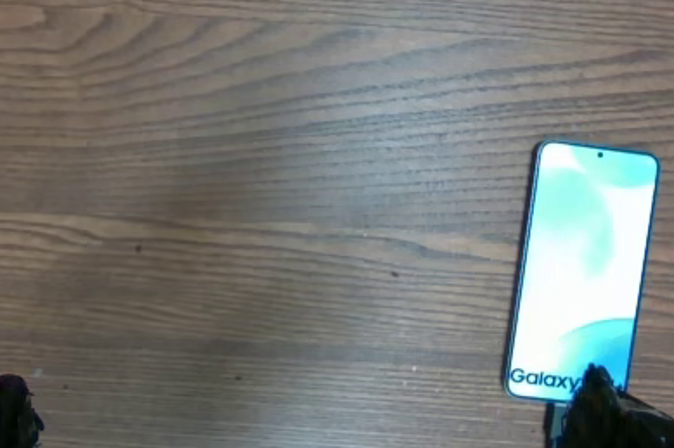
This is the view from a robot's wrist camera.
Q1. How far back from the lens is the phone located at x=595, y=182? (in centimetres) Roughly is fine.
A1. 34 centimeters

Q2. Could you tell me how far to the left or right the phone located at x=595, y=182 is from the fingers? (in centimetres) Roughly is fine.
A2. 17 centimeters to the right

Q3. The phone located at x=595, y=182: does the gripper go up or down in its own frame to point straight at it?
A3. down

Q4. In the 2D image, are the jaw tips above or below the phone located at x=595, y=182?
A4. below

